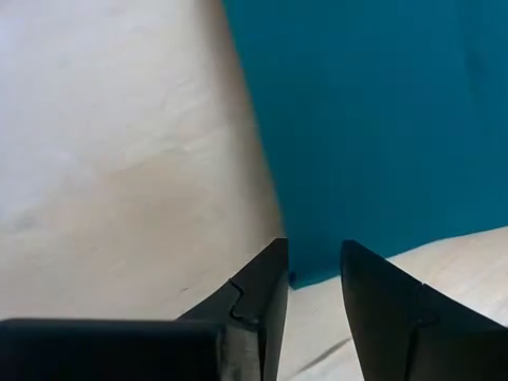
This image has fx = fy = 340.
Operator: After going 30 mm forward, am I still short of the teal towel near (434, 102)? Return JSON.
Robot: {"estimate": true}
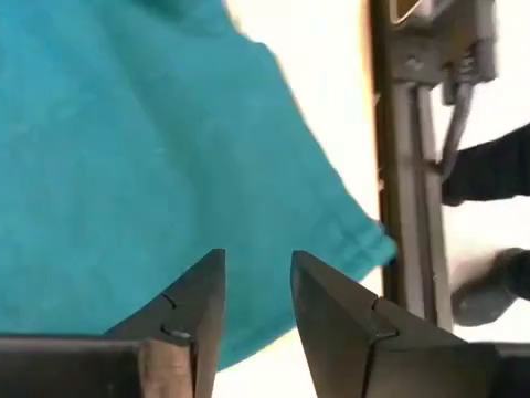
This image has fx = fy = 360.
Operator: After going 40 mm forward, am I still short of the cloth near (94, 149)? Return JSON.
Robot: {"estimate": true}
